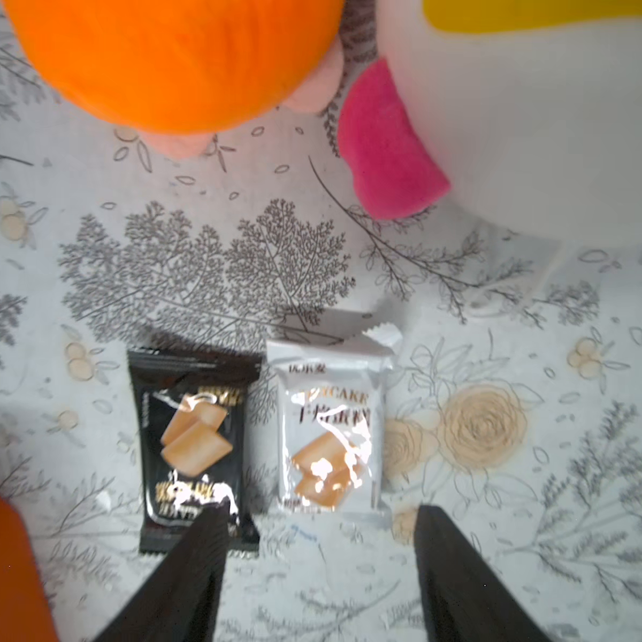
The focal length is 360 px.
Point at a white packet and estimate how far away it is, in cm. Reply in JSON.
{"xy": [328, 377], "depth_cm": 14.2}
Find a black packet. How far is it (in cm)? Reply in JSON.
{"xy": [178, 380], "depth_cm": 14.6}
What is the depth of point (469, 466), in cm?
16.4
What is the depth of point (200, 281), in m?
0.149
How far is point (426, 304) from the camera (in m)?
0.150
